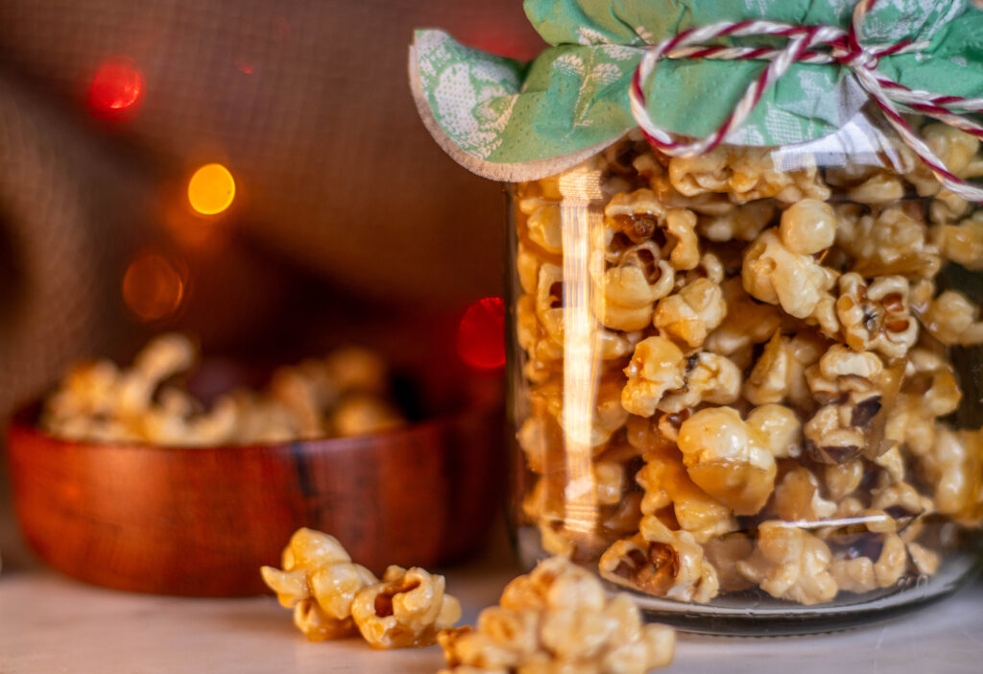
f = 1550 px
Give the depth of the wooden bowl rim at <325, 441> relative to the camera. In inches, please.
17.0

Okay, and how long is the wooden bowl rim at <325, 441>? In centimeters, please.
14.3

